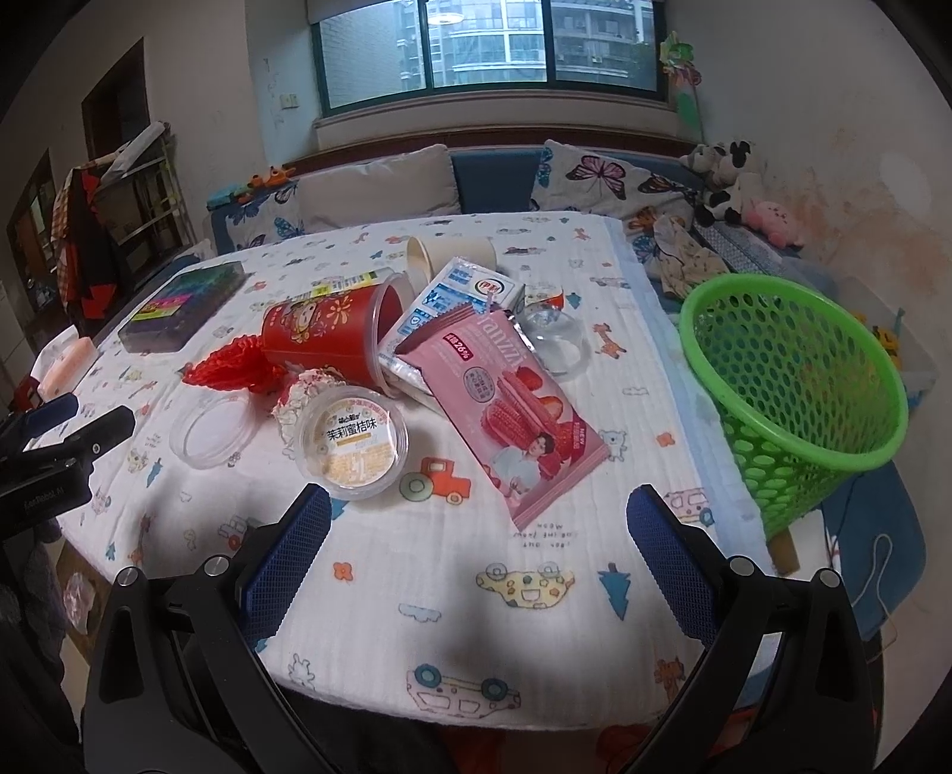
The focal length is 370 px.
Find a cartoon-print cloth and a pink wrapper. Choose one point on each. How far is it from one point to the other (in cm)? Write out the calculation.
Cartoon-print cloth: pixel (428, 611), depth ≈ 16.1 cm
Pink wrapper: pixel (513, 417), depth ≈ 20.1 cm
Difference in the image plane ≈ 10.8 cm
Depth difference = 20.1 − 16.1 = 4.0 cm
Straight-line distance = √(difference in the image plane² + depth difference²) = √(10.8² + 4.0²) = 11.5 cm
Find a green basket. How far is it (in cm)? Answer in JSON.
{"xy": [778, 337], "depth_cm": 34.2}
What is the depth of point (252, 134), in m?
1.166
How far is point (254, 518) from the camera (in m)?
0.203
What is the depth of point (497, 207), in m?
1.235
